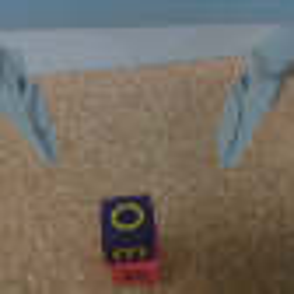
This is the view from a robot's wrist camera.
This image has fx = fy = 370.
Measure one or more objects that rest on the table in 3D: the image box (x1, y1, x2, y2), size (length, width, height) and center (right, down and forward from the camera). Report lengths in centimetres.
- red letter block: [108, 245, 161, 284]; [3.7, 0.9, 3.8]; [-0.8, 9.2, 27.0] cm

